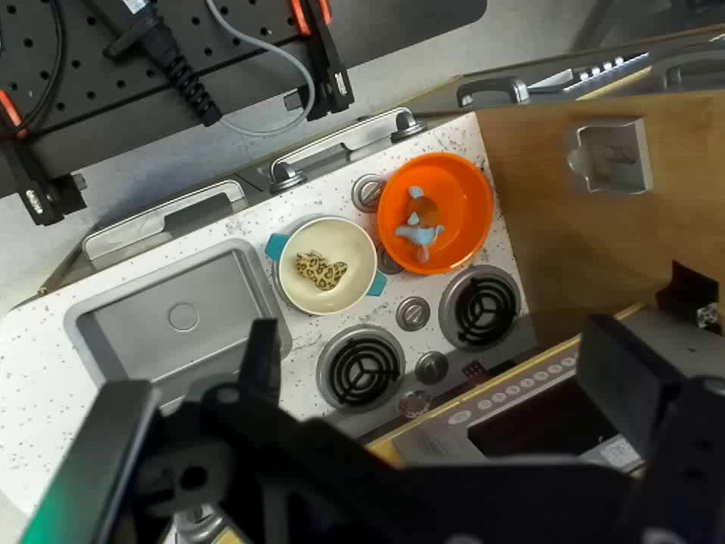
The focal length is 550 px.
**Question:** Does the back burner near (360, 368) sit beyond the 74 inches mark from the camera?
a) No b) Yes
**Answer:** a)

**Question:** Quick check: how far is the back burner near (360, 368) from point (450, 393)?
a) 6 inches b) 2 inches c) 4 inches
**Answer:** a)

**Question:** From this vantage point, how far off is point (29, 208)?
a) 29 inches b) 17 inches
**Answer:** b)

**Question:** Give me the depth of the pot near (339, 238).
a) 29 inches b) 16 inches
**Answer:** a)

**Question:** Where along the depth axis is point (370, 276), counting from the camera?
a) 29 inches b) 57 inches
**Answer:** a)

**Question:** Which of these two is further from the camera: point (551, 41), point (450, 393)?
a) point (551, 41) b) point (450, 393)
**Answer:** a)

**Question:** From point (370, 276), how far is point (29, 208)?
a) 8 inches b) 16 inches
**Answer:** b)

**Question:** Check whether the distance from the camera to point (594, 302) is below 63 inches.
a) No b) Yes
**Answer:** b)

